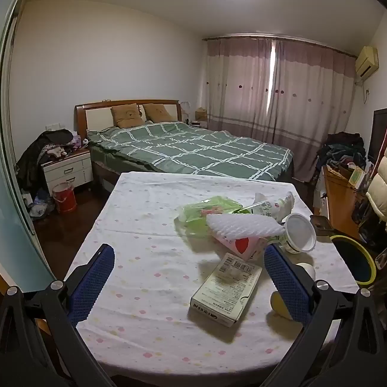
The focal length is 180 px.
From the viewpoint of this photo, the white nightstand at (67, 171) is 159 centimetres away.
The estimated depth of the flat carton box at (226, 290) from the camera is 24 centimetres.
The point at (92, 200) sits 178 centimetres from the camera.
